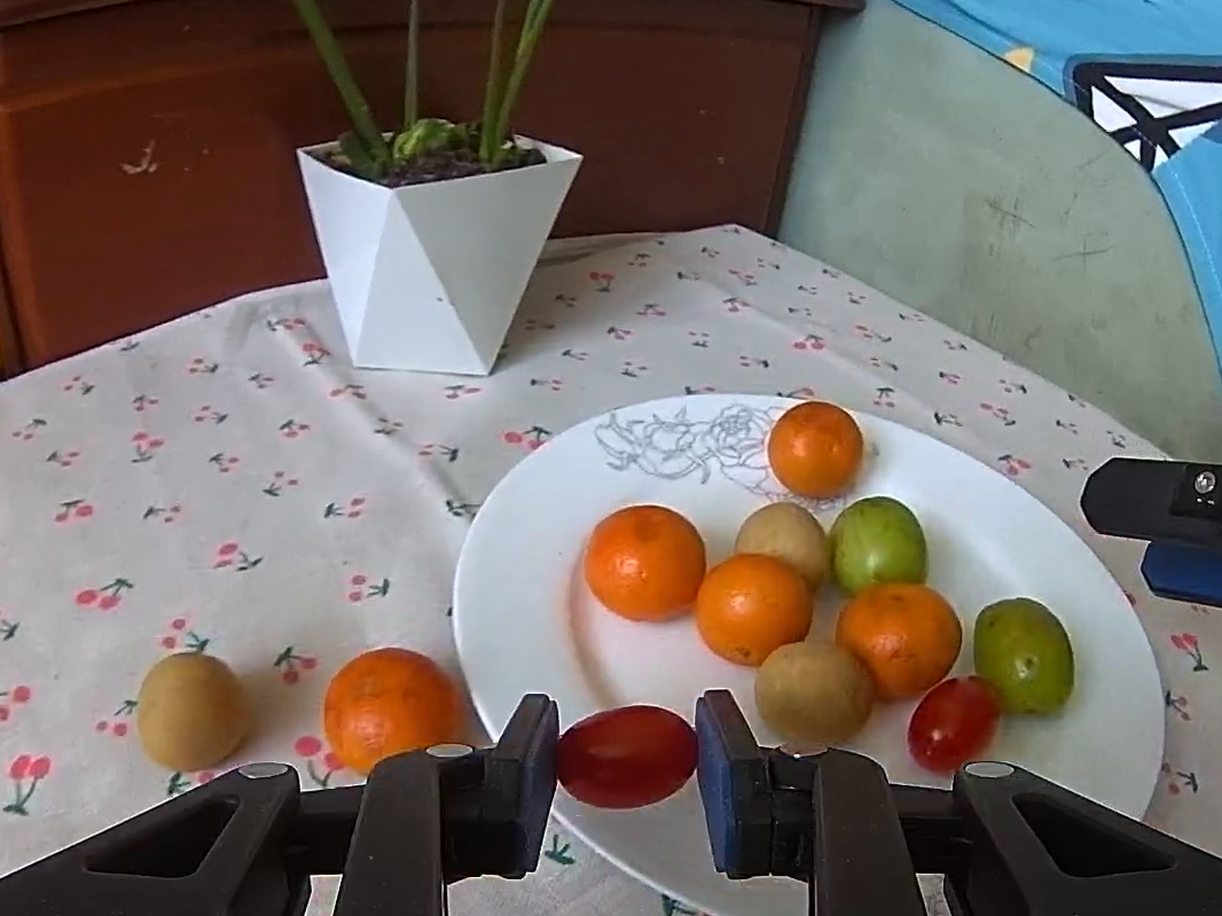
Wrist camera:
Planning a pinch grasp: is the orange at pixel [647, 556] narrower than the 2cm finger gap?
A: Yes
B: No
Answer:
B
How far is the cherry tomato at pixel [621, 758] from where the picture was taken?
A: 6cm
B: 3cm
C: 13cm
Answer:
C
